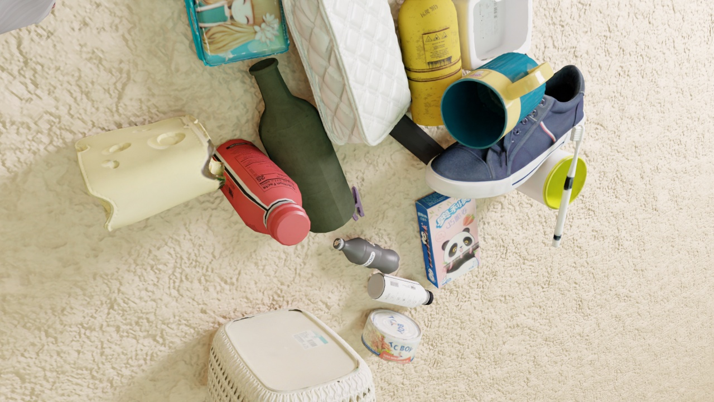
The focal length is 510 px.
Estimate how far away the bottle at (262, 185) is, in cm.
51.7
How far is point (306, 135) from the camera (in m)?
0.543
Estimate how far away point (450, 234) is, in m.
0.766
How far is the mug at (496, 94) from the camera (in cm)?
58.3
